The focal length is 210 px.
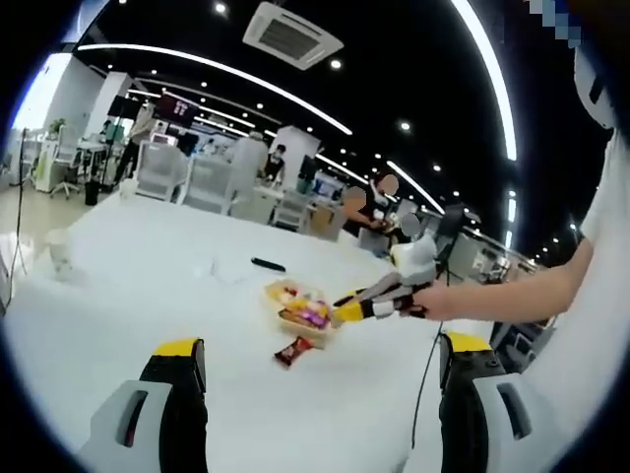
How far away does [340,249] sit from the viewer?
1.312m

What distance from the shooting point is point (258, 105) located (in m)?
4.470

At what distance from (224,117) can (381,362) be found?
6395mm

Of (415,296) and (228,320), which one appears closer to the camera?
(415,296)

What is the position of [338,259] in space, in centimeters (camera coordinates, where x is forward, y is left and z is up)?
(108.3, -10.2, -9.4)

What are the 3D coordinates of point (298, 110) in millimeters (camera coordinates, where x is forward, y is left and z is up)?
(4458, 493, 3248)

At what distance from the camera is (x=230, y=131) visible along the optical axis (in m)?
4.947

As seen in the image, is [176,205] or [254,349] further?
[176,205]

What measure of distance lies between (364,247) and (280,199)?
67.45 inches

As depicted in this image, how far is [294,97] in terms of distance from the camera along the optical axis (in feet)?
10.410

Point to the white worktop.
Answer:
(128, 296)

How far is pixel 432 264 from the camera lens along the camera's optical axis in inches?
11.88

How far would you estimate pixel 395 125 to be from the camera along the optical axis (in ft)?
11.314

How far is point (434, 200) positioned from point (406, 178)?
98.6cm

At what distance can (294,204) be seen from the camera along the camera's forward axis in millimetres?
3132

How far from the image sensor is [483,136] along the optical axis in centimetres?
226.6

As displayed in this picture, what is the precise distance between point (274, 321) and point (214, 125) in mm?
6228

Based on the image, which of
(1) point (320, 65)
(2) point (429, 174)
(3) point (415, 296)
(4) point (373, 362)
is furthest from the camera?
(2) point (429, 174)
